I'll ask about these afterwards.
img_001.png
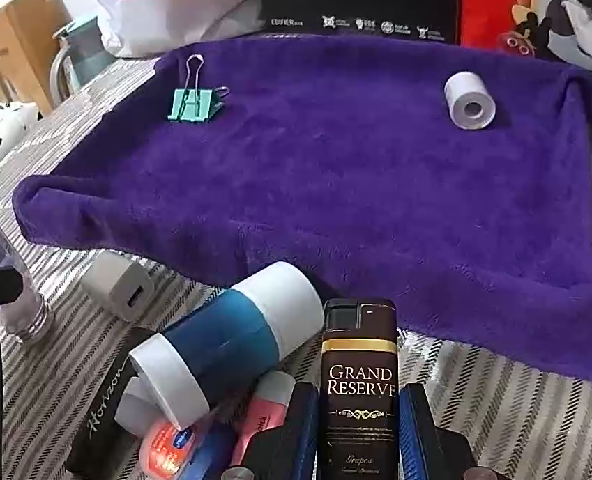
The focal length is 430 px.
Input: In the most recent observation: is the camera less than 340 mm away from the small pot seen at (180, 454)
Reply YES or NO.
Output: YES.
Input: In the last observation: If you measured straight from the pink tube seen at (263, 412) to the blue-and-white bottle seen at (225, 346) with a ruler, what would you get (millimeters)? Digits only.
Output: 31
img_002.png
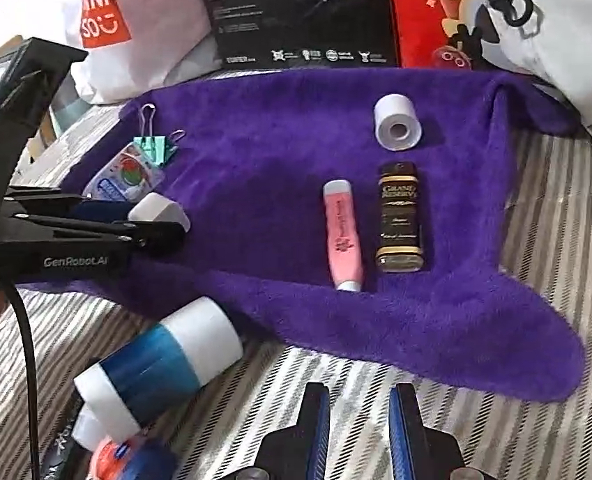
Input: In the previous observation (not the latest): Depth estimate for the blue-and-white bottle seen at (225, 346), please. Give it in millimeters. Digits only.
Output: 150
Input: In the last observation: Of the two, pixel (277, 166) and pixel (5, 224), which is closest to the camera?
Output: pixel (5, 224)
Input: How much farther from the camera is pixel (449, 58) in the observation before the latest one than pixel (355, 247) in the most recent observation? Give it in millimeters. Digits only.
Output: 63
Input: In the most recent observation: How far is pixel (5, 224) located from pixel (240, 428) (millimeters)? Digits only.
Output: 144
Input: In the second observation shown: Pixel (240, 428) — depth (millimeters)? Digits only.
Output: 179
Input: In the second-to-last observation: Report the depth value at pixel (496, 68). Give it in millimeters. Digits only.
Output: 262
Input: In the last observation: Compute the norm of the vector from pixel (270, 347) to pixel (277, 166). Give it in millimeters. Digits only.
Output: 142
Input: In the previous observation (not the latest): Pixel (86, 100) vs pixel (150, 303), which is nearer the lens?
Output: pixel (150, 303)
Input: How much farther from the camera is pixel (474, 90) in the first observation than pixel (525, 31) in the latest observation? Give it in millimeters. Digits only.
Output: 41
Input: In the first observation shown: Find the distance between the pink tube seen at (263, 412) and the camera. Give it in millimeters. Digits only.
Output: 155
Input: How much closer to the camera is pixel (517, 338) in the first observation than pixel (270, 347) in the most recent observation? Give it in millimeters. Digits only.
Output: 56
